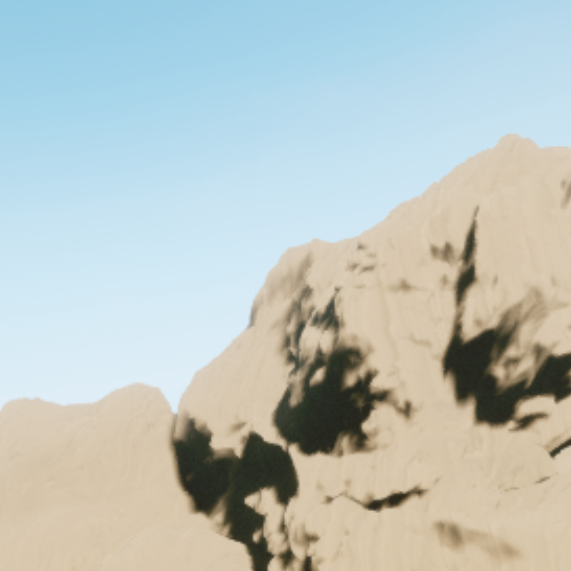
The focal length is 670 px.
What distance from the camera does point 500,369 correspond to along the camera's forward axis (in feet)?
184

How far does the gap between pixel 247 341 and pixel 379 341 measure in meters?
26.4

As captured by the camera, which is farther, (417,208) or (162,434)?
(162,434)

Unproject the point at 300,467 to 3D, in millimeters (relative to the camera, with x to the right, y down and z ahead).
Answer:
(691, 14956, 56697)

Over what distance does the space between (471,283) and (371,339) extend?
821 cm

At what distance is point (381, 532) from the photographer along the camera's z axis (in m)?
48.6

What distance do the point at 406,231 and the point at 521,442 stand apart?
64.4ft

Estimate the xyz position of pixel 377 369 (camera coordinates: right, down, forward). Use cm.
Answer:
(623, 624, 5241)

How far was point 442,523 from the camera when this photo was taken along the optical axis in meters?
47.8

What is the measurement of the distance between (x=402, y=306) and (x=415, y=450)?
1048 centimetres

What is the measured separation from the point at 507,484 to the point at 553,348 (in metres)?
10.9

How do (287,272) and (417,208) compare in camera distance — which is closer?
(417,208)

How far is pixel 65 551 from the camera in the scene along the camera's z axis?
61001 millimetres

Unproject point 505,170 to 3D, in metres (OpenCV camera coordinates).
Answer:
(20.61, -11.31, 72.18)

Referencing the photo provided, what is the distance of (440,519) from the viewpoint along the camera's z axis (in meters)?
47.7

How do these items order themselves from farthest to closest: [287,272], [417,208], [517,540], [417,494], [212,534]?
1. [287,272]
2. [212,534]
3. [417,208]
4. [417,494]
5. [517,540]

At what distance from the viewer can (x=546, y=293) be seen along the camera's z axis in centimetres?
5498

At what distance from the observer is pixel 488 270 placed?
52.2m

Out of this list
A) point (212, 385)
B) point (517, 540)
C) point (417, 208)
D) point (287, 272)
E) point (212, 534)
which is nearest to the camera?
point (517, 540)

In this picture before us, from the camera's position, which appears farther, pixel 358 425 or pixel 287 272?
pixel 287 272

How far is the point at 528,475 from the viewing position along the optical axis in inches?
2224

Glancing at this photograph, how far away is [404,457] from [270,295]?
30.9 m

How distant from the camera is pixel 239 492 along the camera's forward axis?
2639 inches
